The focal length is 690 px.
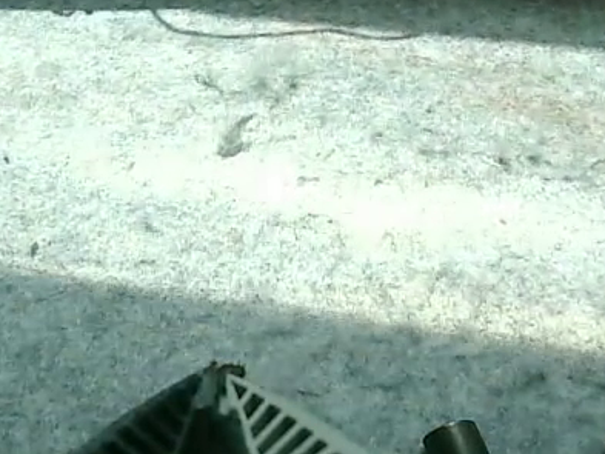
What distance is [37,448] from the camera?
8.74 inches

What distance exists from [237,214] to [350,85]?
3.68 inches

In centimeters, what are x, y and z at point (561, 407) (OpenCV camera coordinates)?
(8.7, 6.1, 23.9)

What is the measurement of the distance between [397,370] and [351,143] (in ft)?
0.36

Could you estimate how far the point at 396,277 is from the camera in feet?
0.88

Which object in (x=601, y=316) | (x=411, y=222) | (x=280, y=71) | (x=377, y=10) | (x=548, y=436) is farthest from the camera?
(x=377, y=10)

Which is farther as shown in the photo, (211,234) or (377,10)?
(377,10)

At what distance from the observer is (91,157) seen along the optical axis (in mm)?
303

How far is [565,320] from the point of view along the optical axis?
0.26m

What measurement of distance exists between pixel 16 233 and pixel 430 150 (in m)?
0.18

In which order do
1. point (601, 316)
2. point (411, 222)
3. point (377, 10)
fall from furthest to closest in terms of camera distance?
point (377, 10), point (411, 222), point (601, 316)

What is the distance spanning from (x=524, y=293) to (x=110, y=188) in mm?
172

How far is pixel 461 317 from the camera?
25.9 centimetres

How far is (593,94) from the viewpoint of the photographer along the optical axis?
13.22 inches

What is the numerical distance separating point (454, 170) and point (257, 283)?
10.2 cm

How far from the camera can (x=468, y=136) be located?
0.32m

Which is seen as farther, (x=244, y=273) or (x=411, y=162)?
(x=411, y=162)

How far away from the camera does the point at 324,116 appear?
0.32 m

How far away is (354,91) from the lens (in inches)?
13.15

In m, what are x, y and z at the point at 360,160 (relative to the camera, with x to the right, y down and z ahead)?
(0.025, -0.029, 0.306)

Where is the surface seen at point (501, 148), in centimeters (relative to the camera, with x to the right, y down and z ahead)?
(8.6, -3.4, 31.3)

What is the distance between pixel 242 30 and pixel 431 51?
0.313 feet

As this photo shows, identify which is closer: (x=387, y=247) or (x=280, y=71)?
(x=387, y=247)
